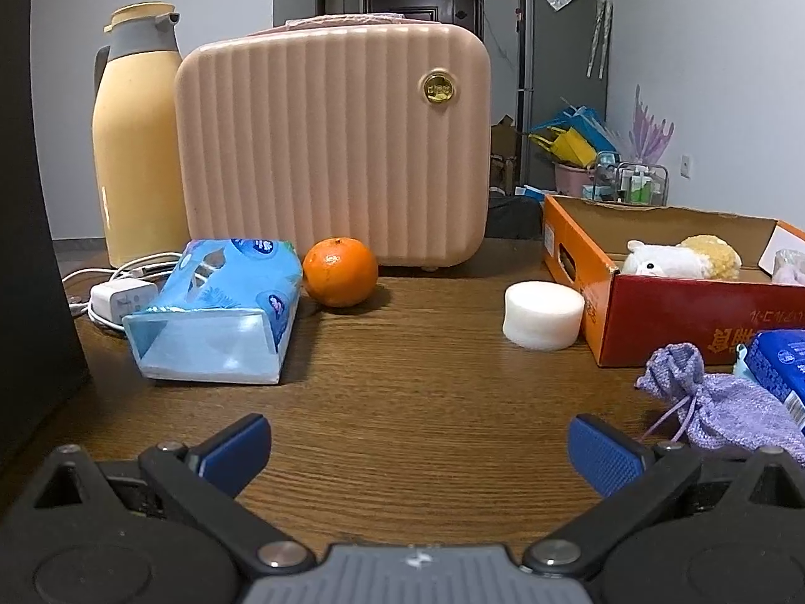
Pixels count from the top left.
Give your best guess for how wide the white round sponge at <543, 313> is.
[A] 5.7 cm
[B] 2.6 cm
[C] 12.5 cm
A
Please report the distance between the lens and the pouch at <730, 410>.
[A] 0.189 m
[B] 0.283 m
A
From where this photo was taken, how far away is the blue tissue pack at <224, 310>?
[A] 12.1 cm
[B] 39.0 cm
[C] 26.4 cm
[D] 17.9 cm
C
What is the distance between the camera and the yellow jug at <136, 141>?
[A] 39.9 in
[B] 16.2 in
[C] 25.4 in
B
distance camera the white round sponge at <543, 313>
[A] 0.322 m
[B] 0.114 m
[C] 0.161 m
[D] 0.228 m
A
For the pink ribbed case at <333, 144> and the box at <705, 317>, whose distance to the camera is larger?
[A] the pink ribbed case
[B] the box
A
